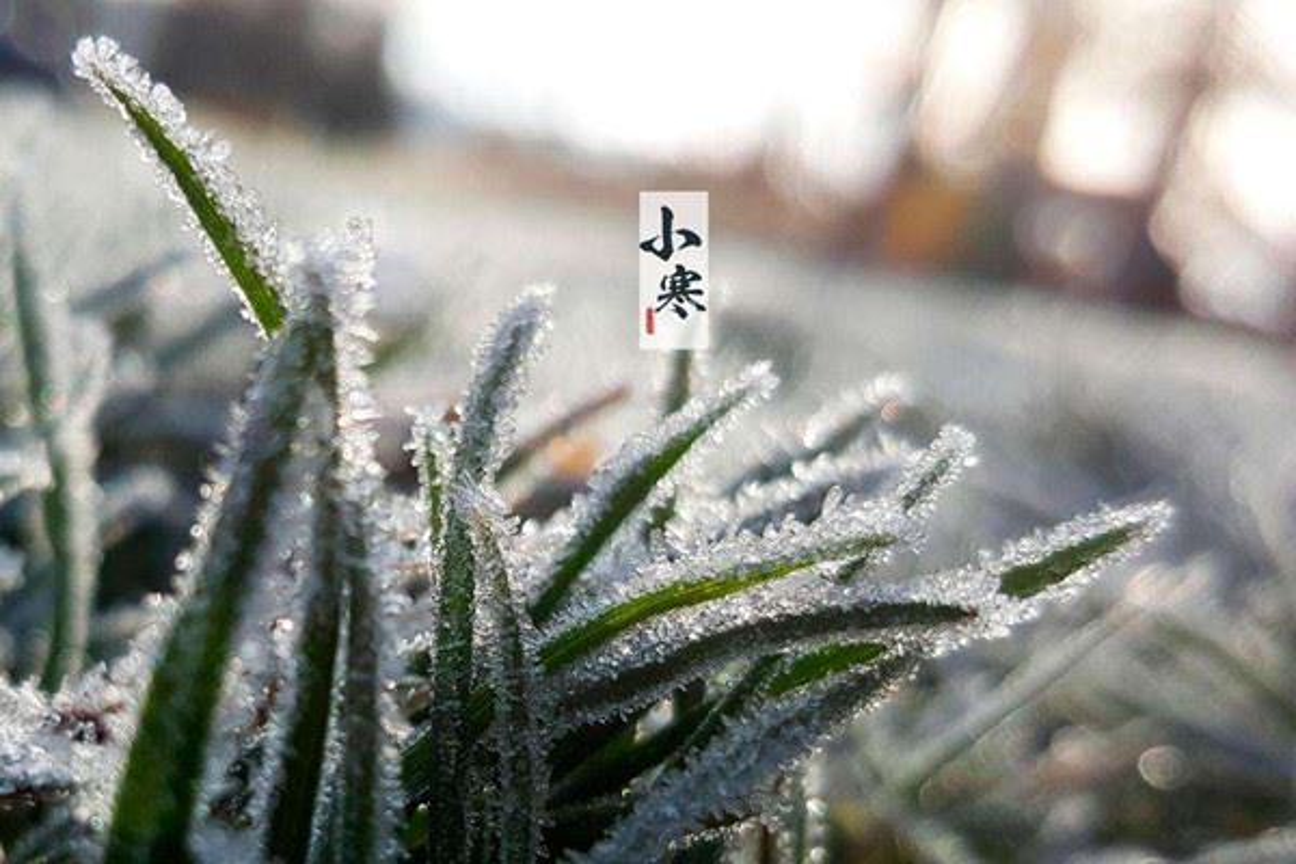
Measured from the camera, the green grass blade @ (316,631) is 6.7 in away.
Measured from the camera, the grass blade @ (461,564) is 7.5 in away.
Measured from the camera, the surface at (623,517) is 8.0 in away.
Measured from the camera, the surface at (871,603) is 7.2 in away.
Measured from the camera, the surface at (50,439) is 9.9 in away.
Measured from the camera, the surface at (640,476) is 8.0 in away.
